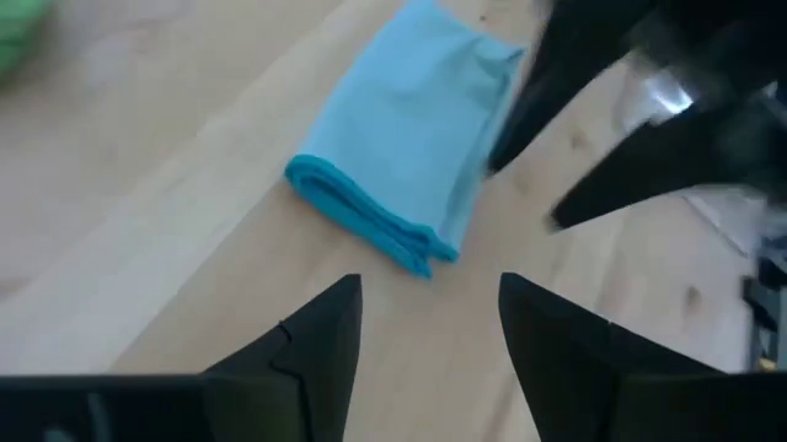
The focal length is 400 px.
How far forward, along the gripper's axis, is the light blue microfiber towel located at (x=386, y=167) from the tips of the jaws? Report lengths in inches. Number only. 5
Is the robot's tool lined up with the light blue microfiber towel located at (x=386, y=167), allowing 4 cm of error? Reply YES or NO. YES
